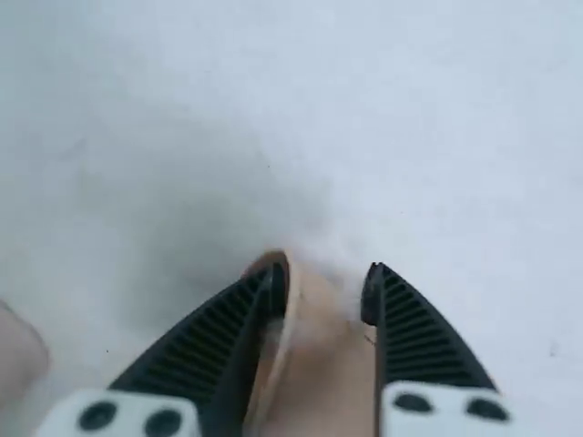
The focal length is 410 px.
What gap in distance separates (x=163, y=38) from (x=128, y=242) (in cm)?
8.2

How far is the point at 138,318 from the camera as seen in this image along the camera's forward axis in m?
0.189

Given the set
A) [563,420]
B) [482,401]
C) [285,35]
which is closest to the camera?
[482,401]

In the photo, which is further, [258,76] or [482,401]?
[258,76]

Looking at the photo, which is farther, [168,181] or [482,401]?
[168,181]

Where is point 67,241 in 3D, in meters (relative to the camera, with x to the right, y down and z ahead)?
(-0.091, 0.012, 0.173)

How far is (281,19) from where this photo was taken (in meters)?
0.131

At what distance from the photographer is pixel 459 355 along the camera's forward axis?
0.090 m

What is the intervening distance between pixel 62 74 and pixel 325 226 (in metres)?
0.109

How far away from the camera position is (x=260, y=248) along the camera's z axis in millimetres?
168

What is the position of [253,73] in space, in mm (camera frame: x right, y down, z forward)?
(-11, -47, 139)

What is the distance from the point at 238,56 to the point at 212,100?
0.057 ft

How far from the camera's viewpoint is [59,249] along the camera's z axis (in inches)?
6.91

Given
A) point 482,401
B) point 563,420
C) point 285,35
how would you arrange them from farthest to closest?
1. point 563,420
2. point 285,35
3. point 482,401

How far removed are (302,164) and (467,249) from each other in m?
0.074

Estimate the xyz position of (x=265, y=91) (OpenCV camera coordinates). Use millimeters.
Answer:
(-7, -41, 142)

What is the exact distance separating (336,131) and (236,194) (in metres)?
0.045

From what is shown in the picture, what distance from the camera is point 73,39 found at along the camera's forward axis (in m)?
0.138

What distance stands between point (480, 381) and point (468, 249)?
0.090m

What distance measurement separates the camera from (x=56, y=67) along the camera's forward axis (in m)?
0.143

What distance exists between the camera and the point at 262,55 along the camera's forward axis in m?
0.136

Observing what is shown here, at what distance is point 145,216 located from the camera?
0.544 ft

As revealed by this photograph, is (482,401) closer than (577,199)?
Yes
